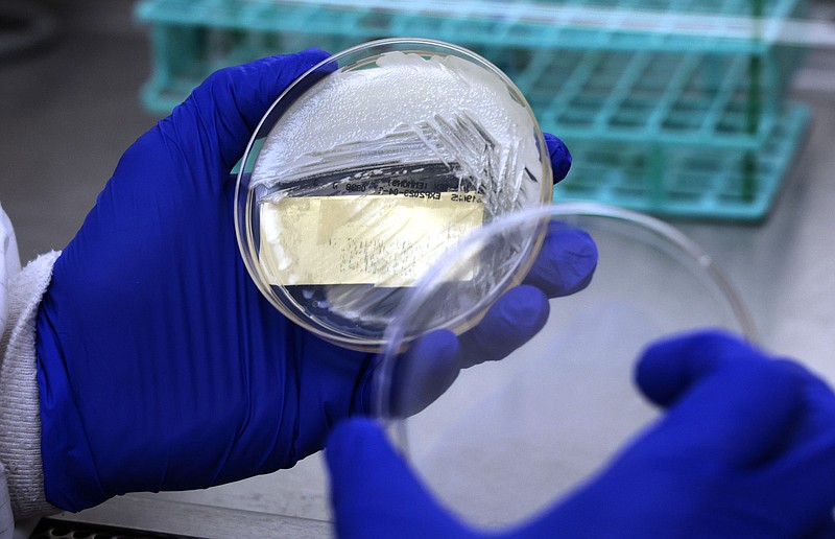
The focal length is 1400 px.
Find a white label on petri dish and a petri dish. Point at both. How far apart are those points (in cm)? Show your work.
White label on petri dish: at (361, 236), depth ≈ 39.9 cm
Petri dish: at (546, 375), depth ≈ 33.7 cm
Difference in the image plane ≈ 5.8 cm
Depth difference = 39.9 - 33.7 = 6.2 cm
Distance = √(difference in the image plane² + depth difference²) = √(5.8² + 6.2²) = 8.5 cm
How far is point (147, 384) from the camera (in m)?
0.416
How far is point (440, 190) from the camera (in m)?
0.402
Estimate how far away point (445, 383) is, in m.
0.351
